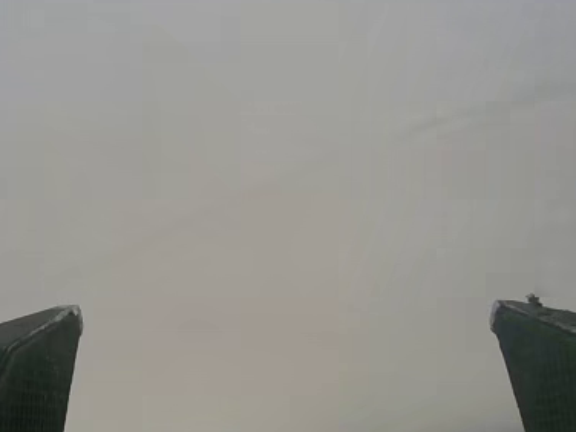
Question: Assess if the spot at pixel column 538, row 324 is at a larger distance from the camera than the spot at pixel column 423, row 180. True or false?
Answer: False.

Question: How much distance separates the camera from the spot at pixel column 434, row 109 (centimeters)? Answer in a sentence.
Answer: The range from the camera to the spot at pixel column 434, row 109 is 22.1 centimeters.

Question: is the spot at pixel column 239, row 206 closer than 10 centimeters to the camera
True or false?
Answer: False.

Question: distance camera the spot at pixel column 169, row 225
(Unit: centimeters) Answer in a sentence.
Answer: In this image, the depth of the spot at pixel column 169, row 225 is roughly 22.0 centimeters.

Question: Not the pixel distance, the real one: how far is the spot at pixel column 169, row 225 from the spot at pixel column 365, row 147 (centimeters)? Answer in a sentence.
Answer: Taking depth into account, the spot at pixel column 169, row 225 and the spot at pixel column 365, row 147 are 7.7 centimeters apart.

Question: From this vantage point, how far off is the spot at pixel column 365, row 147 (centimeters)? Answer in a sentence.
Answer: The spot at pixel column 365, row 147 lies at roughly 22.3 centimeters from the camera.

